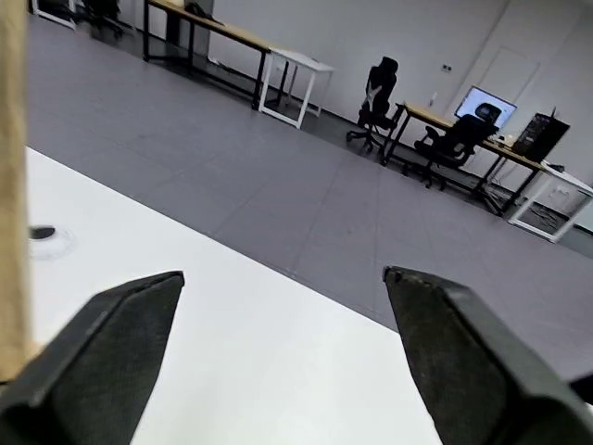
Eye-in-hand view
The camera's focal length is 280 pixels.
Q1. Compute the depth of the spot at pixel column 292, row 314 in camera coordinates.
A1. The camera is 32.9 centimeters from the spot at pixel column 292, row 314.

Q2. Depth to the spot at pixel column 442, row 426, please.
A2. It's 6.7 centimeters away.

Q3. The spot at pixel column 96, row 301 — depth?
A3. It's about 6.7 centimeters away.

